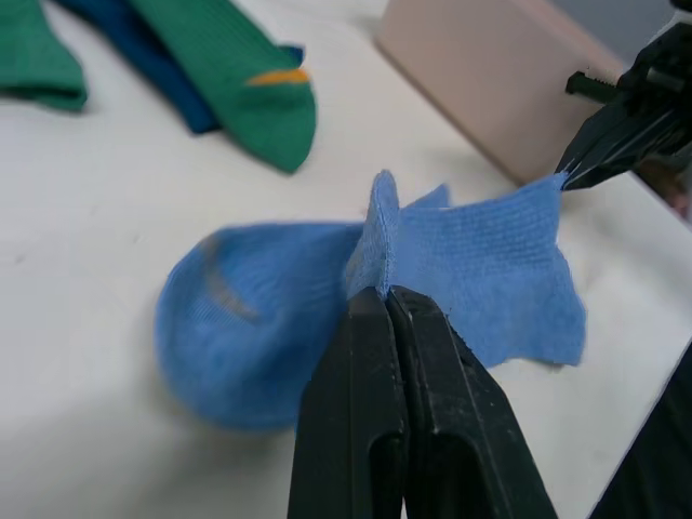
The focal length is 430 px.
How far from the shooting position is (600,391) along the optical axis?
22.2 centimetres

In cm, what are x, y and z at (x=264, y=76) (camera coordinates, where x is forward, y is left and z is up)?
(20.3, 4.0, 8.6)

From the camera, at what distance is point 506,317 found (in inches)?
7.55

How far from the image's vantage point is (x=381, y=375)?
6.4cm

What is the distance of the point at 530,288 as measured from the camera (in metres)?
0.20

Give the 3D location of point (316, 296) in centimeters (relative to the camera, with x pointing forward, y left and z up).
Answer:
(15.3, 1.1, -1.4)

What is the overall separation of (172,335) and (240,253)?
4.0 cm

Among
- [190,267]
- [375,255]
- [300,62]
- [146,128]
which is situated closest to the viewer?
[375,255]

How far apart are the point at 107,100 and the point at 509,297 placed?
0.20 metres

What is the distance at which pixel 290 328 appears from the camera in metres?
0.14

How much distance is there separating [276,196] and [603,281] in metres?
0.25

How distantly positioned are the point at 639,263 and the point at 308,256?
1.102ft

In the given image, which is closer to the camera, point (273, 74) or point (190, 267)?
point (190, 267)

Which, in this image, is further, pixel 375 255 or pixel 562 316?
pixel 562 316

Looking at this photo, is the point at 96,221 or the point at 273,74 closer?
the point at 96,221

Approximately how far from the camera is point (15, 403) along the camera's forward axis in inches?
4.13

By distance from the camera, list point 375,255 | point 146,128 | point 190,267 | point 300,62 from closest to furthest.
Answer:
1. point 375,255
2. point 190,267
3. point 146,128
4. point 300,62

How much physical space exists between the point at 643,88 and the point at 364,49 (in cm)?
23.8

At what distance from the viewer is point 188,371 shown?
120 mm

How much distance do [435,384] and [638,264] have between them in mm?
383

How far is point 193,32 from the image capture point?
0.20m

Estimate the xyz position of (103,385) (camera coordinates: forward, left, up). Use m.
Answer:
(0.116, 0.067, -0.035)

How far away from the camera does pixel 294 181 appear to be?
0.21 metres
